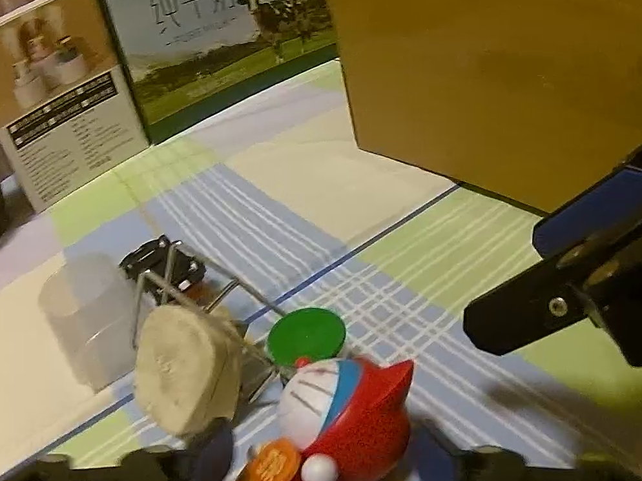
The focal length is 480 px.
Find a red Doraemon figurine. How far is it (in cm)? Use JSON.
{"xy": [341, 409], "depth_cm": 14.1}
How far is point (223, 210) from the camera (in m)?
0.319
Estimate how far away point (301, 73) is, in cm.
51.2
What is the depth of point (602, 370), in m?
0.177
